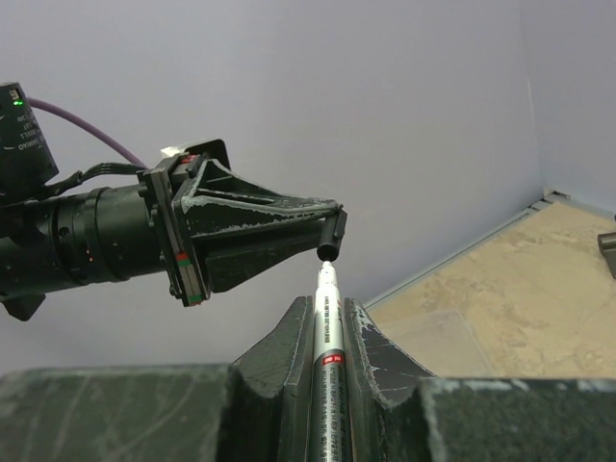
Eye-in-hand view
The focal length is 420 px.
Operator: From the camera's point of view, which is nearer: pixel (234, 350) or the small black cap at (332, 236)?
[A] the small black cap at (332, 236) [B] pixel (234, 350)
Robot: A
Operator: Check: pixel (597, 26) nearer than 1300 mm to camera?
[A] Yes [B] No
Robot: A
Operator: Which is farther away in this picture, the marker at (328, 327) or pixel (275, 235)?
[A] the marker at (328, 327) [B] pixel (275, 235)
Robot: B
